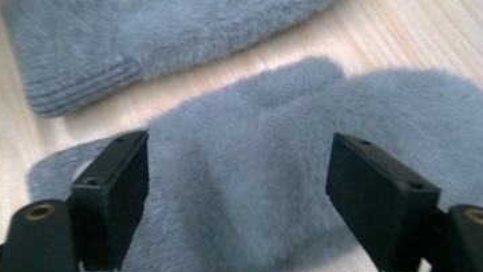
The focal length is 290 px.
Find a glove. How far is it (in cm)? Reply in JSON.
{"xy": [242, 225], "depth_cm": 12.2}
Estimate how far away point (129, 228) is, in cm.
7.8
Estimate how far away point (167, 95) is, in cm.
17.7
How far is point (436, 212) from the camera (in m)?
0.063
